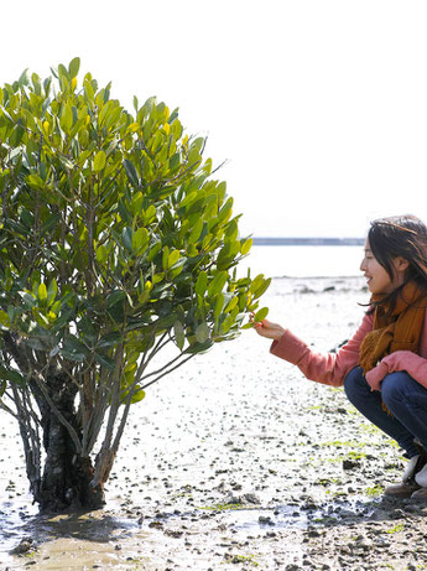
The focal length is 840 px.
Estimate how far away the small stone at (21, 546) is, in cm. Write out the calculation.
Endpoints: (14, 555), (31, 538)
True size ~ 12.5 cm
Size in pixels = sqrt((31 - 14)**2 + (555 - 538)**2) = 24 px
Depth = focal length * true size / size in pixels = 840 * 12.5 / 24 = 437.5 cm
